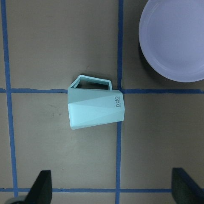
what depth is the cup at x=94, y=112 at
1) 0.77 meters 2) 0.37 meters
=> 2)
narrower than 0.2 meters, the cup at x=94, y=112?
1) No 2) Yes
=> 2)
